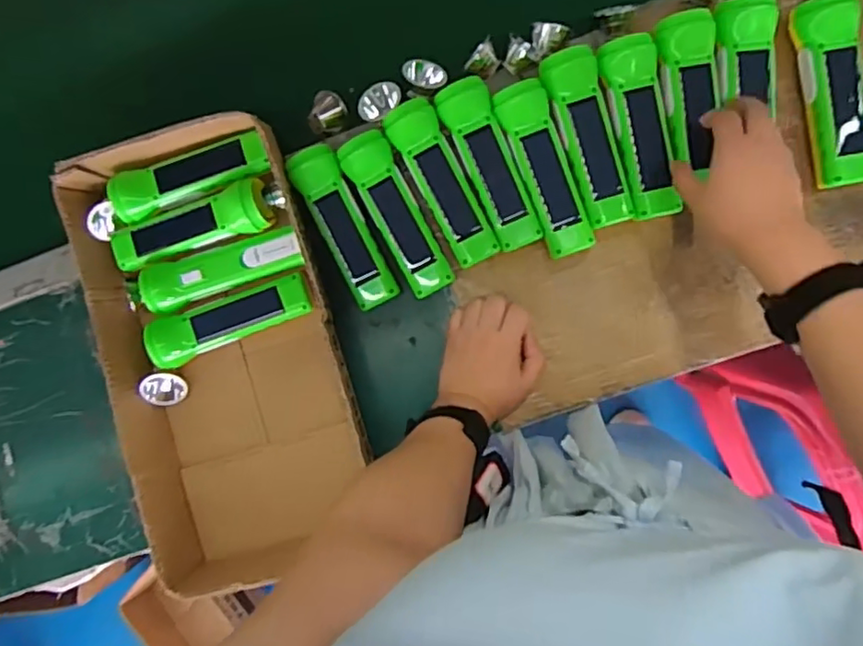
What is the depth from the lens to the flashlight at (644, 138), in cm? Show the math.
Edge pixels: (623, 36), (653, 218)
True span across the line of sight ≈ 17.2 cm
Span in the image = √((653 - 623)² + (218 - 36)²) = 184 px
Focal length ≈ 610 px
Depth = focal length × true span / span in the image = 610 × 17.2 / 184 = 57.0 cm
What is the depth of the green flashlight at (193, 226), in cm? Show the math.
Edge pixels: (112, 252), (266, 200)
True span across the line of sight ≈ 15.9 cm
Span in the image = √((266 - 112)² + (252 - 200)²) = 163 px
Depth = focal length × true span / span in the image = 610 × 15.9 / 163 = 59.5 cm
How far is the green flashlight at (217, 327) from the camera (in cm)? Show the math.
Edge pixels: (145, 350), (310, 296)
True span across the line of sight ≈ 17.5 cm
Span in the image = √((310 - 145)² + (350 - 296)²) = 174 px
Depth = focal length × true span / span in the image = 610 × 17.5 / 174 = 61.4 cm
